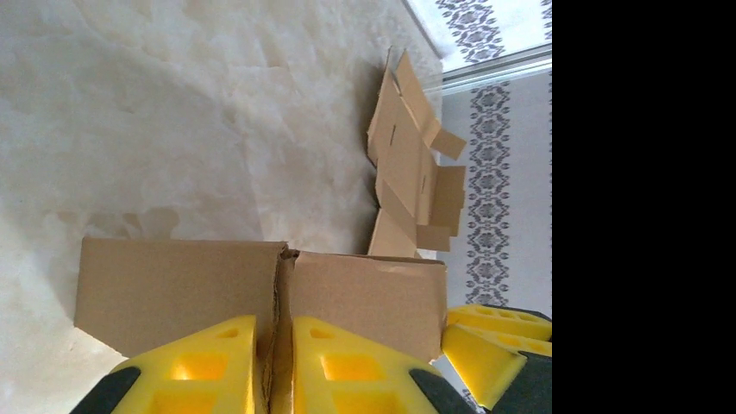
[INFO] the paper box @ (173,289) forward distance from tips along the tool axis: 3.0 cm
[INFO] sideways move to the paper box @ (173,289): left 3.7 cm
